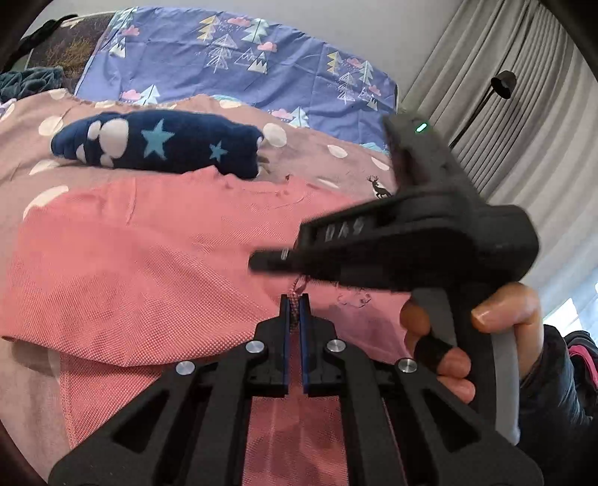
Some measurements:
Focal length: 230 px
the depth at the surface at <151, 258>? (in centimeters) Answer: 15.5
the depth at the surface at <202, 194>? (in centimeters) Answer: 23.2
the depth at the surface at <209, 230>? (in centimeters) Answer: 20.6
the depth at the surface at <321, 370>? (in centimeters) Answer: 7.1
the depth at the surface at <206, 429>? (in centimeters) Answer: 4.1
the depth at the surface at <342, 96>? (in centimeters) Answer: 89.2
